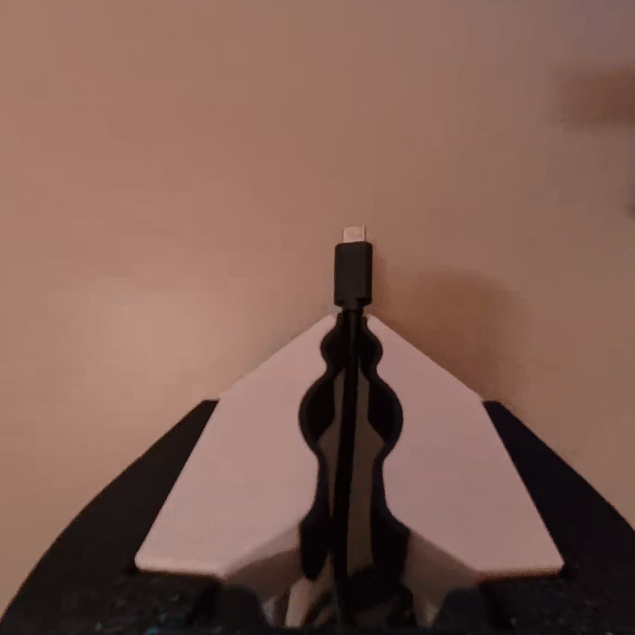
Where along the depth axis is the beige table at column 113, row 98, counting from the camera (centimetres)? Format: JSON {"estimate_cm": 18.0}
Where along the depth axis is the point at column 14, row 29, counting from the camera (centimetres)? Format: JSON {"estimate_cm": 18.0}
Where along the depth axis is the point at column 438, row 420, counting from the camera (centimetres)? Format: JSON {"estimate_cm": 8.8}
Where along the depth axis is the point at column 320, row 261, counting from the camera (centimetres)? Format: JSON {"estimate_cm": 18.0}
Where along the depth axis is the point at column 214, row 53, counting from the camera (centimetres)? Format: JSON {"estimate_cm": 18.1}
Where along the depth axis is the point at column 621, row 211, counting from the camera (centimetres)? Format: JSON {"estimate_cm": 18.3}
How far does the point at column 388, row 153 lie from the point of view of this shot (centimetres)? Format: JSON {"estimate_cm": 18.2}
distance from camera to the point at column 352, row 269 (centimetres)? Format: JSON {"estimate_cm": 14.0}
